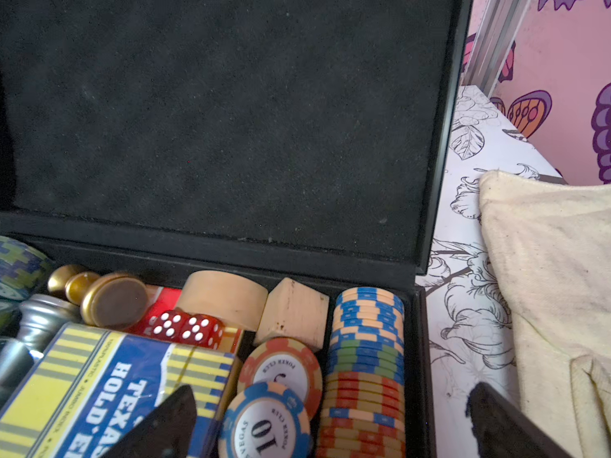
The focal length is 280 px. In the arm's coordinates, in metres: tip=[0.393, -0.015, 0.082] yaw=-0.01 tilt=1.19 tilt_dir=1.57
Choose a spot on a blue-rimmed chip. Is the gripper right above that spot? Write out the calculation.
Blue-rimmed chip: at (264, 432)
Spot straight below the gripper: (334, 421)
Gap right in the picture ≈ -0.030 m
Gap up in the picture ≈ -0.003 m
Picture right, in the arm's axes = (cos(yaw), sin(yaw)) = (cos(-0.01), sin(-0.01)) = (1.000, -0.010)
Picture up, in the arm's axes = (-sin(yaw), cos(yaw)) = (0.010, 1.000)
Move = gap right × picture right + gap up × picture up = -0.030 × (1.000, -0.010) + (-0.003) × (0.010, 1.000) = (-0.030, -0.003) m
Target = tip + move = (0.393, -0.015) + (-0.030, -0.003) = (0.363, -0.018) m
Distance to move = √((-0.030)² + (-0.003)²) = 0.030 m
Lined up (within 0.02 m)? 0.030 ≥ 0.02, so no
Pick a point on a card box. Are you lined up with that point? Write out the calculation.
Card box: at (85, 402)
Spot straight below the gripper: (334, 421)
Gap right in the picture ≈ -0.107 m
Gap up in the picture ≈ 0.004 m
Picture right, in the arm's axes = (cos(yaw), sin(yaw)) = (cos(-0.01), sin(-0.01)) = (1.000, -0.010)
Picture up, in the arm's axes = (-sin(yaw), cos(yaw)) = (0.010, 1.000)
Move = gap right × picture right + gap up × picture up = -0.107 × (1.000, -0.010) + 0.004 × (0.010, 1.000) = (-0.107, 0.005) m
Target = tip + move = (0.393, -0.015) + (-0.107, 0.005) = (0.286, -0.010) m
Distance to move = √((-0.107)² + 0.005²) = 0.107 m
Lined up (within 0.02 m)? 0.107 ≥ 0.02, so no
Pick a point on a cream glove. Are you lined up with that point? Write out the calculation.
Cream glove: at (586, 278)
Spot straight below the gripper: (334, 421)
Gap right in the picture ≈ 0.167 m
Gap up in the picture ≈ 0.083 m
Picture right, in the arm's axes = (cos(yaw), sin(yaw)) = (cos(-0.01), sin(-0.01)) = (1.000, -0.010)
Picture up, in the arm's axes = (-sin(yaw), cos(yaw)) = (0.010, 1.000)
Move = gap right × picture right + gap up × picture up = 0.167 × (1.000, -0.010) + 0.083 × (0.010, 1.000) = (0.168, 0.081) m
Target = tip + move = (0.393, -0.015) + (0.168, 0.081) = (0.561, 0.066) m
Distance to move = √(0.168² + 0.081²) = 0.187 m
Lined up (within 0.02 m)? 0.187 ≥ 0.02, so no
